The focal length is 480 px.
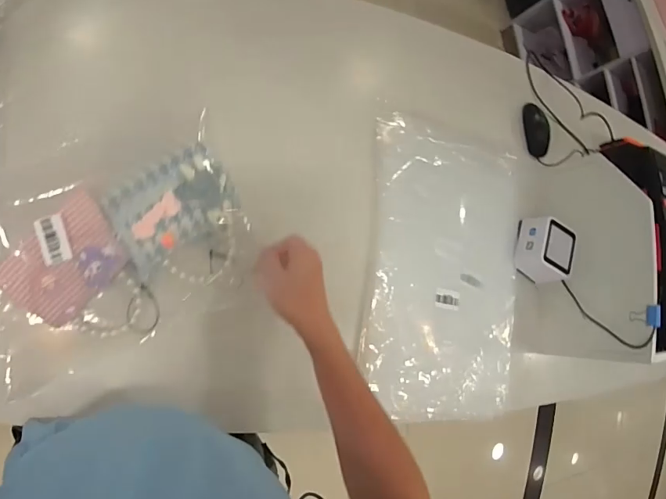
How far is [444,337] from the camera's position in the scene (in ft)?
2.43

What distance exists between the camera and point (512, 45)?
217.2cm

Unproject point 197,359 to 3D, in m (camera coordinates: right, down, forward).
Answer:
(-0.165, 0.137, 0.569)

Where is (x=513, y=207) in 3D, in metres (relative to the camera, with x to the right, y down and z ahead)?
(0.339, -0.078, 0.847)

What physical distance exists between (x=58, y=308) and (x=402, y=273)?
48.0cm

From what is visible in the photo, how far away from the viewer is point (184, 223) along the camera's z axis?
0.54 meters

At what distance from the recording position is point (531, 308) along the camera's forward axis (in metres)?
0.84

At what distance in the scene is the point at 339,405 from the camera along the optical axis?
488 millimetres

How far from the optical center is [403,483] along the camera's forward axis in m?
0.42

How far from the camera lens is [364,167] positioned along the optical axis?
27.70 inches

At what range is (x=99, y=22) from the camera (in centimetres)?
55.4

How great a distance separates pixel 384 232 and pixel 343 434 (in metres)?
0.32

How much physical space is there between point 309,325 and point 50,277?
0.950ft

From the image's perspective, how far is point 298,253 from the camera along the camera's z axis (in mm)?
566

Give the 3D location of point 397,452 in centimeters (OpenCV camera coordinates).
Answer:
(7.2, 19.6, 44.5)

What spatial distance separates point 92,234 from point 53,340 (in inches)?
5.67
